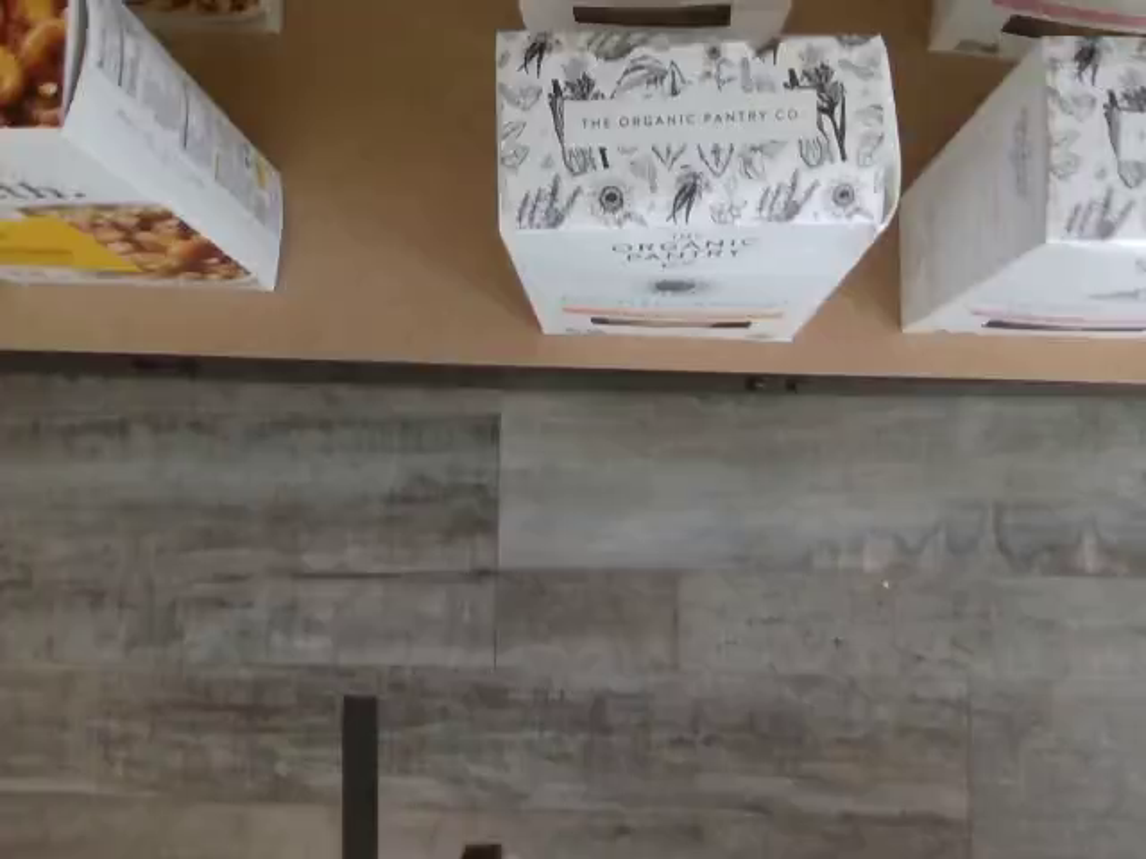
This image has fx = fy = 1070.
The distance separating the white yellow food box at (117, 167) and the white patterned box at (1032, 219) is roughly 29.7 centimetres.
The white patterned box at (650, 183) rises 19.2 centimetres from the shelf.
